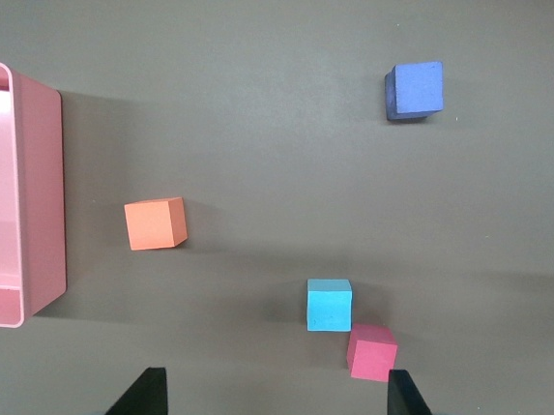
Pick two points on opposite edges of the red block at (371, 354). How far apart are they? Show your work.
True span ≈ 7.9 cm
Opposite edges: (368, 379), (375, 326)
Span in pixels = sqrt((375 - 368)^2 + (379 - 326)^2) = 53 px
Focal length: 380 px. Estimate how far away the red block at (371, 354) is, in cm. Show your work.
Depth = focal length * true span / span in pixels = 380 * 7.9 / 53 = 56.6 cm
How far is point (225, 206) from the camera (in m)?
0.553
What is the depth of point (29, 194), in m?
0.475
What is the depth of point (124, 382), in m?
0.605
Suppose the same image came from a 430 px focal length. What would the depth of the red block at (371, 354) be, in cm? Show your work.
Depth = focal length * true span / span in pixels = 430 * 7.9 / 53 = 64.1 cm
